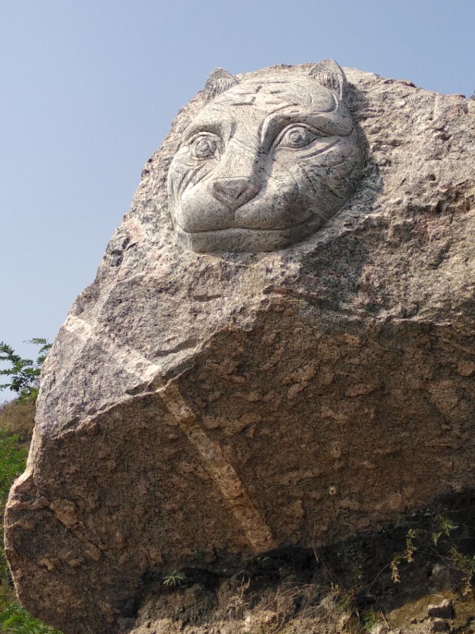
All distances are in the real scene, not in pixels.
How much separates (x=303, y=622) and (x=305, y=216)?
2010 mm

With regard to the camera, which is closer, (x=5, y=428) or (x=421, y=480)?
(x=421, y=480)

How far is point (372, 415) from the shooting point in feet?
12.3

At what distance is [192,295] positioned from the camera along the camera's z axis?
384 cm

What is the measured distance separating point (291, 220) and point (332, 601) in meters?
1.91

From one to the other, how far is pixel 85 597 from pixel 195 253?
2125 mm

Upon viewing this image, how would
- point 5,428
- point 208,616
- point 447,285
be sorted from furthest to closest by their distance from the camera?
1. point 5,428
2. point 208,616
3. point 447,285

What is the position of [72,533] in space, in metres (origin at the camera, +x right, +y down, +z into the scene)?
(-0.91, 1.19, 4.34)

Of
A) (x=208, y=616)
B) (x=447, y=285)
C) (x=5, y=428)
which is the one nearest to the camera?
(x=447, y=285)

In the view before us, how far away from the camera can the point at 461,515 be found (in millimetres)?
3876

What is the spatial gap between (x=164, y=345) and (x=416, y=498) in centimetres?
148

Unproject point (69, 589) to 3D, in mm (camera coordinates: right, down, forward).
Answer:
(-957, 1559, 4526)

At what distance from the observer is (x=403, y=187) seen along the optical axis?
3.80 metres

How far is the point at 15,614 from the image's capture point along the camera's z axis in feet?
18.6

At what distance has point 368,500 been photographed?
403 cm

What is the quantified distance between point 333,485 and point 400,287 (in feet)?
3.64

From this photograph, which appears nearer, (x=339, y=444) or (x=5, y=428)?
(x=339, y=444)

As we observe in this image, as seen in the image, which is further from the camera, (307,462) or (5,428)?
(5,428)

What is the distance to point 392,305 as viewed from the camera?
355 cm

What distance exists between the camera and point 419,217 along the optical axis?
12.0 feet

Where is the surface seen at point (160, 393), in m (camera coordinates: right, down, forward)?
(-0.37, 0.36, 3.77)

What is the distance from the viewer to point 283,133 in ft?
13.3

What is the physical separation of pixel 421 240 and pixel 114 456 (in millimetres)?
1873
